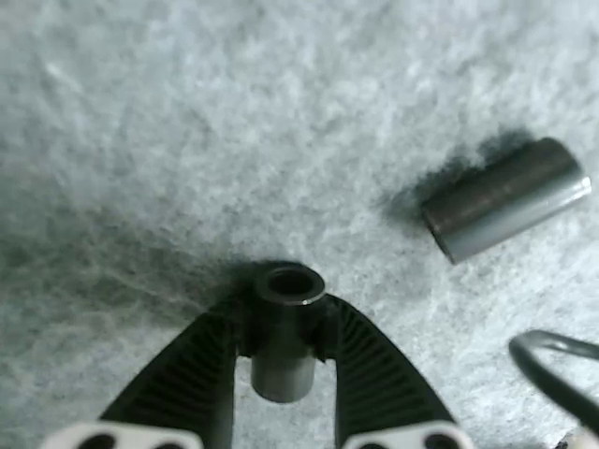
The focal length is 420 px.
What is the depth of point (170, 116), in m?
0.081
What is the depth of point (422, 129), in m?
0.094
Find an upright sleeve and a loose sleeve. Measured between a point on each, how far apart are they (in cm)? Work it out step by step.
Upright sleeve: pixel (282, 375), depth ≈ 10.8 cm
Loose sleeve: pixel (505, 198), depth ≈ 9.4 cm
Difference in the image plane ≈ 6.7 cm
Depth difference = 10.8 − 9.4 = 1.4 cm
Total distance = √(difference in the image plane² + depth difference²) = √(6.7² + 1.4²) = 6.8 cm
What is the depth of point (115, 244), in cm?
9.5
